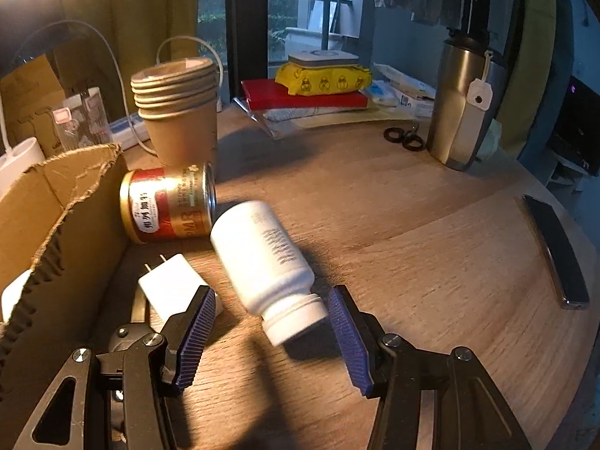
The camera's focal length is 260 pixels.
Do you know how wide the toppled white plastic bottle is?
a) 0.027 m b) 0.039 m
b)
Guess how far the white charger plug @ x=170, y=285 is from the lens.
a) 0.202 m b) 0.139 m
b)
